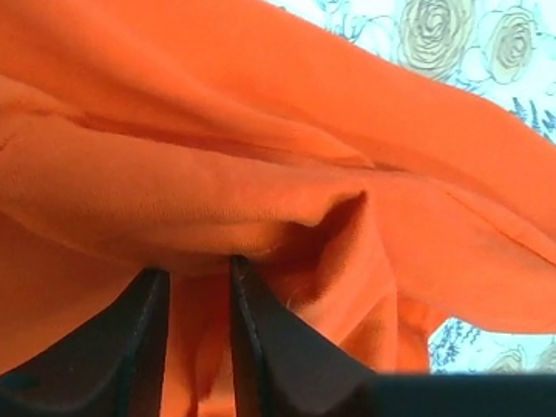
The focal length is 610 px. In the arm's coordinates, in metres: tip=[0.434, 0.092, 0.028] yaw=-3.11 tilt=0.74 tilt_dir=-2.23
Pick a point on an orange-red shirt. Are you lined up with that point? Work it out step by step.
Orange-red shirt: pixel (172, 169)
Going straight down, the gripper lands at: (197, 268)
Gap right in the picture ≈ -0.008 m
Gap up in the picture ≈ 0.028 m
Picture right, in the arm's axes = (cos(yaw), sin(yaw)) = (cos(-3.11), sin(-3.11)) = (-1.000, -0.032)
Picture up, in the arm's axes = (-sin(yaw), cos(yaw)) = (0.032, -1.000)
Move = gap right * picture right + gap up * picture up = -0.008 * (-1.000, -0.032) + 0.028 * (0.032, -1.000) = (0.009, -0.028) m
New position = tip + move = (0.434, 0.092) + (0.009, -0.028) = (0.443, 0.064) m
Distance to move = sqrt(0.009^2 + (-0.028)^2) = 0.029 m
Lined up (within 0.02 m)? 0.029 >= 0.02, so no
